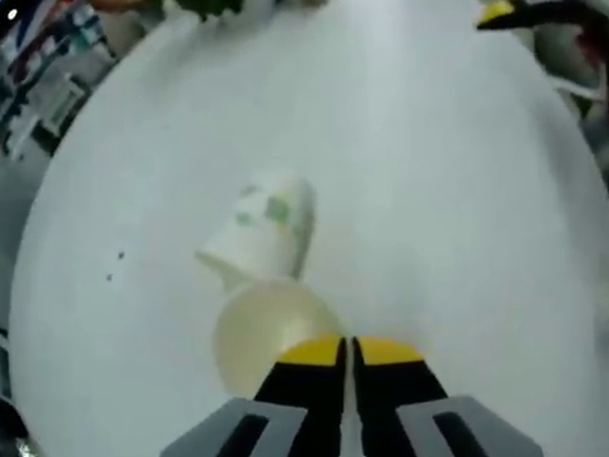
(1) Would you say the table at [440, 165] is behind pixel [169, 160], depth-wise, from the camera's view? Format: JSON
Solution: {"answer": false}
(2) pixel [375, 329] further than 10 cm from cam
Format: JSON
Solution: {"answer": true}
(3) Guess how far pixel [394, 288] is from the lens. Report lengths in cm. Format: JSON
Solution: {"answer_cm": 19.4}
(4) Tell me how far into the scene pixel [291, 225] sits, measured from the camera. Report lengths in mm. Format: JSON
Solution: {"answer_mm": 178}
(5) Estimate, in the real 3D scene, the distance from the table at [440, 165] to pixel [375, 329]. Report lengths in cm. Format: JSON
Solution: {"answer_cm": 16.2}
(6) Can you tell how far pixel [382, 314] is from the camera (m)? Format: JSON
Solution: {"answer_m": 0.188}
